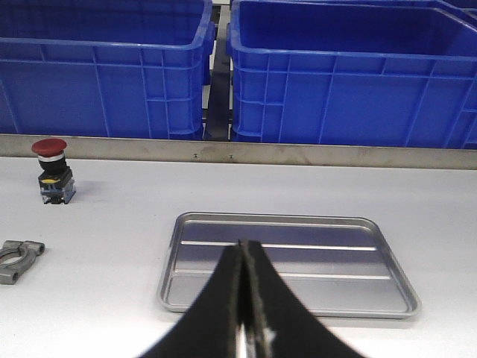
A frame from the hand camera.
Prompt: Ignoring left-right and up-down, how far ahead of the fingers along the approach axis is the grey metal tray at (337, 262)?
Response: 0.232 meters.

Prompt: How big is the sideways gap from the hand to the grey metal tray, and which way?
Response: Right by 0.101 meters.

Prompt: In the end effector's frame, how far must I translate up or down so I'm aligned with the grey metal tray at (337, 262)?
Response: Down by 0.156 meters.

